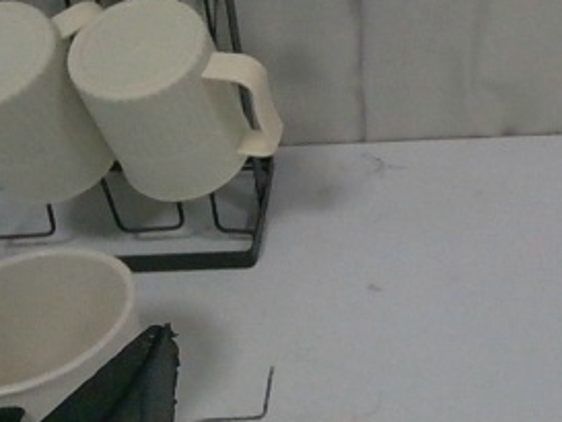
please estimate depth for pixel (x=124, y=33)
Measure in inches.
17.7 in
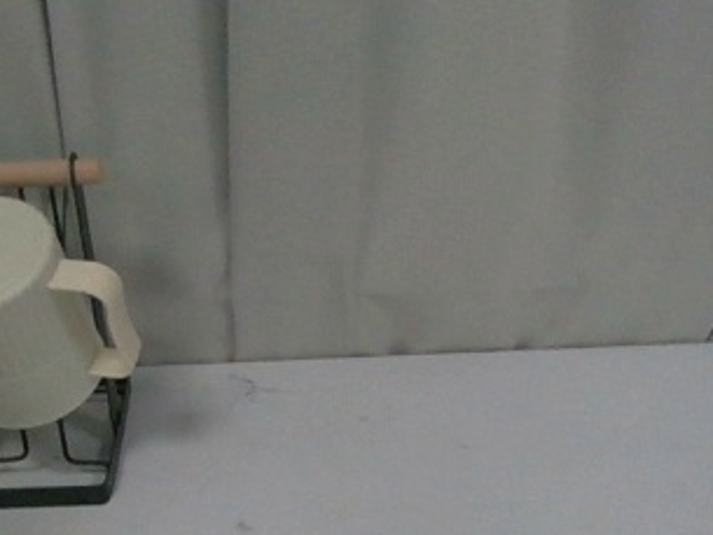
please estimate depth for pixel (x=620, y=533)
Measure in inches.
19.4 in
